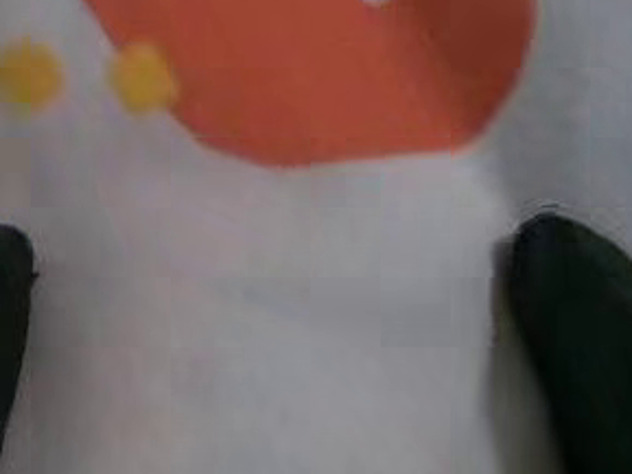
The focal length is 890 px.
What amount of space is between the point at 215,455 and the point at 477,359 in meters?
0.03

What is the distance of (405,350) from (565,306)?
1.8 cm

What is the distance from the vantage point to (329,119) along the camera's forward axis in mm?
108

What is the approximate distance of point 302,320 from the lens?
10.1cm

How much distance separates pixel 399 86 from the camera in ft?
0.35

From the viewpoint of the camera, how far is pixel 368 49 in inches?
4.25

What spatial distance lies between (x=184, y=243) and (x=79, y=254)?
1.2 cm

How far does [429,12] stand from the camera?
4.18 inches

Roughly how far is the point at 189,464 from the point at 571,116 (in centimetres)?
5.7

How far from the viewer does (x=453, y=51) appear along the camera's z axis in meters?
0.11

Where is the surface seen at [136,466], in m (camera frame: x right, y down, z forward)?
(-0.019, 0.024, 0.093)

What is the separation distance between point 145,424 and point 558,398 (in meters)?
0.04

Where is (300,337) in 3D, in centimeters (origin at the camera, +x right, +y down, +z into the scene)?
(-0.2, 1.1, 10.1)

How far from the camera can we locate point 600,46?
0.10 metres

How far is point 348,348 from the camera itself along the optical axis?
10.1 centimetres

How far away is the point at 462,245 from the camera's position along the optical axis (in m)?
0.10

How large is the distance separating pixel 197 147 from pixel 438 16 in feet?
0.10

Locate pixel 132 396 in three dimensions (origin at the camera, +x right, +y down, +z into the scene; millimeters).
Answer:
(-20, 17, 96)
